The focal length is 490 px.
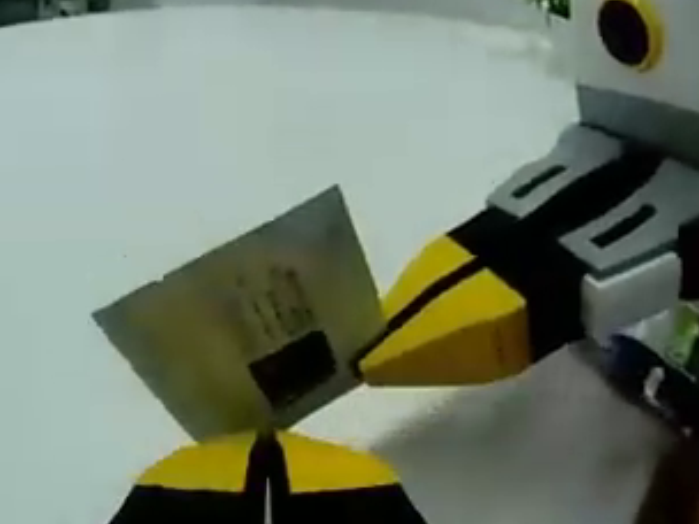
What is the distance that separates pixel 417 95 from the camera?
560 mm

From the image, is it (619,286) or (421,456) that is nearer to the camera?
(619,286)

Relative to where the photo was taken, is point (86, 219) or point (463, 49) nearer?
point (86, 219)

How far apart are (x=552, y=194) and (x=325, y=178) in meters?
0.196

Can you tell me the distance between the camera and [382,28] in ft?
3.239

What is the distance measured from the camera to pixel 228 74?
49.9cm

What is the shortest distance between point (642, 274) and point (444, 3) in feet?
9.806

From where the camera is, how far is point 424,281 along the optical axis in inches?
5.88

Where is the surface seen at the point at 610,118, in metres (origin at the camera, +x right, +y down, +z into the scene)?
(0.105, -0.052, 0.167)

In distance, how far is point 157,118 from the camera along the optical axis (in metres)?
0.370

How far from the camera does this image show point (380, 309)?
0.140m

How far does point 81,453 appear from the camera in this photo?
0.448ft

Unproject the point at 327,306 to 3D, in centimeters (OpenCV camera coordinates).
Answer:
(-0.6, 1.2, 12.8)

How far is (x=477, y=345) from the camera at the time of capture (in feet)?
0.427

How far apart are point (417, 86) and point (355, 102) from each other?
15.0 centimetres

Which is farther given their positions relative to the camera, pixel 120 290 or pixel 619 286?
pixel 120 290

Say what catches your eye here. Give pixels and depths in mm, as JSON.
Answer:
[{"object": "sachet", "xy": [249, 329], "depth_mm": 117}]

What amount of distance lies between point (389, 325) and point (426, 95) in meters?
0.482
